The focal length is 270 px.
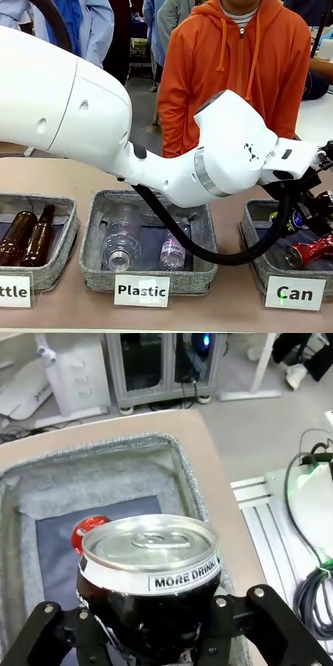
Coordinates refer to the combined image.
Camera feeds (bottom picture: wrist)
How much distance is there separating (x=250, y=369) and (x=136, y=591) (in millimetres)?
2093

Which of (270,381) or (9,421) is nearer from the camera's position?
(9,421)

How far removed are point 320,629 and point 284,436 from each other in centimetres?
138.8

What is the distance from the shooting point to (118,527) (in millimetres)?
127

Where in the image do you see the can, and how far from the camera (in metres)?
[150,582], 0.096 metres

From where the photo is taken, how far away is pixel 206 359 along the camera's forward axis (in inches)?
54.47

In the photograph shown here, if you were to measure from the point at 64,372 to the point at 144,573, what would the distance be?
4.612 feet

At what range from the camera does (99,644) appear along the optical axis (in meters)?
0.086

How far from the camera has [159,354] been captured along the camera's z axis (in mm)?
1429

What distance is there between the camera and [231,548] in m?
0.324

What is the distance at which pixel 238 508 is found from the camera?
350 mm

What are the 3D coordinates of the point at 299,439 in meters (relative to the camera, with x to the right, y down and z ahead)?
(0.856, -0.385, 1.540)

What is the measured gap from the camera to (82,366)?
122.1cm

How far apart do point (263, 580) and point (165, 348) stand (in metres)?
1.276

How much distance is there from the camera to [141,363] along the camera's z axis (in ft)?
4.626

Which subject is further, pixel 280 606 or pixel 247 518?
pixel 247 518

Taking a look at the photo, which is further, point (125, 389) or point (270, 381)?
point (270, 381)

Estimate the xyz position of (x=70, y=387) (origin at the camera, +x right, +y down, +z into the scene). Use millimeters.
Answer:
(-517, -618, 1310)
